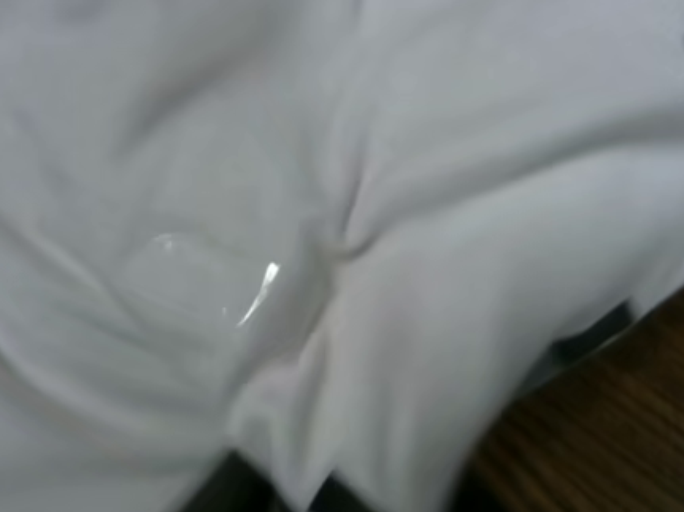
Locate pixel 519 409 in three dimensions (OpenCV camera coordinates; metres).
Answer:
(0.035, 0.030, 0.100)

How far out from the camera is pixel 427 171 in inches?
4.24

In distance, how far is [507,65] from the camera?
105 millimetres

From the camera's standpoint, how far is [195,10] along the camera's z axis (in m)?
0.13

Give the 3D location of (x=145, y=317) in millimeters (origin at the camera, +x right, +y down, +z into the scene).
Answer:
(-47, 15, 124)

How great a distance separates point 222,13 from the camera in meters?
0.13

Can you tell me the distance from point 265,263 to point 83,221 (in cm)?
5.3

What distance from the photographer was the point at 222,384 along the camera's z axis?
0.12 metres

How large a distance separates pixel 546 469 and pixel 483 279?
3.9 cm

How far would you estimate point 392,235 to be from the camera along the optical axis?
0.11 m

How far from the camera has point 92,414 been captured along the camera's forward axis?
4.98 inches

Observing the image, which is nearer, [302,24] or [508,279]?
[508,279]

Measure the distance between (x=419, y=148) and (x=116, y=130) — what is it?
0.08 meters

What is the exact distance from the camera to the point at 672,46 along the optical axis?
9.5 centimetres

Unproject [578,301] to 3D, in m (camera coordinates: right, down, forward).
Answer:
(0.045, 0.009, 0.096)

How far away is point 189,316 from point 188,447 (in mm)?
31

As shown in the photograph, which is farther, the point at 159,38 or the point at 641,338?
the point at 159,38

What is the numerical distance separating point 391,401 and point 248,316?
0.04 metres

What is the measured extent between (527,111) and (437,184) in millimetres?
23

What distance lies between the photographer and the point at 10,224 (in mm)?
140

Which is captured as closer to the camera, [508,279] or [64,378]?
[508,279]
